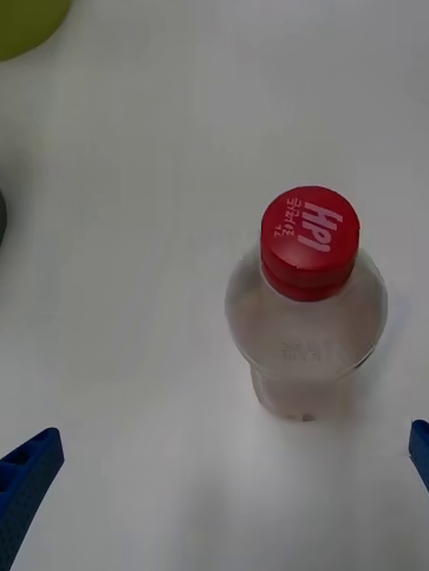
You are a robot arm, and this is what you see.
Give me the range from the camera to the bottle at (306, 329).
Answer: 16.5 cm.
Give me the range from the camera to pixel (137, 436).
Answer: 33.3 cm.
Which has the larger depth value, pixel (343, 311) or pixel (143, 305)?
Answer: Pixel (143, 305).
